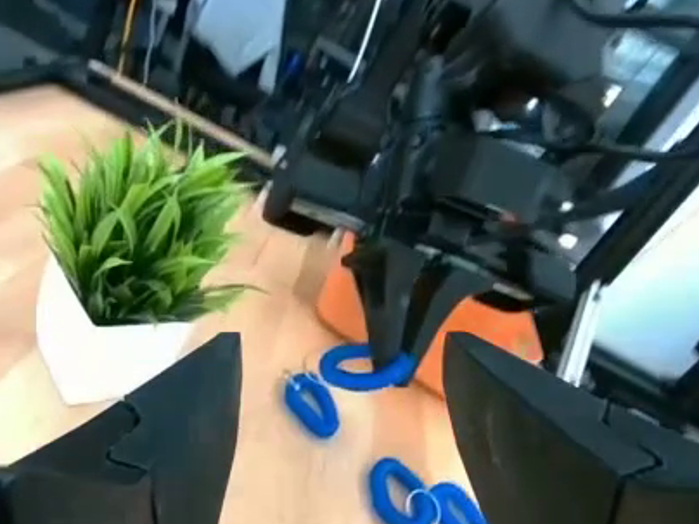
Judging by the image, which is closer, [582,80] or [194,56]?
[582,80]

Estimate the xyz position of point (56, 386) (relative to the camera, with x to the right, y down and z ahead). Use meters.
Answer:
(-0.168, 0.072, 0.302)

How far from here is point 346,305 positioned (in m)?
0.509

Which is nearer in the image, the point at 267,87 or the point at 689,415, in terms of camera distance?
the point at 689,415

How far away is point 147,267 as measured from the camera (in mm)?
264

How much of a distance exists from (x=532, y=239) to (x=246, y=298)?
253mm

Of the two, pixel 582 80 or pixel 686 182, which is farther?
pixel 686 182

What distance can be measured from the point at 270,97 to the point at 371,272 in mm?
1288

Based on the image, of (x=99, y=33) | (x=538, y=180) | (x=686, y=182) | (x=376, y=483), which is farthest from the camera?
(x=99, y=33)

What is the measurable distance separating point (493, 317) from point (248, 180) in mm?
344

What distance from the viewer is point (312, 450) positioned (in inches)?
14.94

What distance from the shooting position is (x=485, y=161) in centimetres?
29.5

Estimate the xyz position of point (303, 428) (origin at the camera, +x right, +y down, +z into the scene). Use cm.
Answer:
(-3.3, 11.7, 39.3)

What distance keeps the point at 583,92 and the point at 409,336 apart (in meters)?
0.161

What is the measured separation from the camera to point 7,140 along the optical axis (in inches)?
19.43

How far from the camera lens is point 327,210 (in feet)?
1.036

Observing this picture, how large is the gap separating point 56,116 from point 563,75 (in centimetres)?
52.5

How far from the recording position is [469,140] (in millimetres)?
305

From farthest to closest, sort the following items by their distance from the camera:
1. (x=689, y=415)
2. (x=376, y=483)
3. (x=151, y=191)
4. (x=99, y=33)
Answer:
(x=99, y=33), (x=689, y=415), (x=376, y=483), (x=151, y=191)

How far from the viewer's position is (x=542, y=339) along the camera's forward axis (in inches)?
30.24

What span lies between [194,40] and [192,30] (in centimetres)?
2.5

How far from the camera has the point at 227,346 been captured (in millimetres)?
94

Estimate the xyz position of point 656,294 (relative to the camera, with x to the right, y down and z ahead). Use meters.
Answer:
(1.160, 0.125, 2.298)
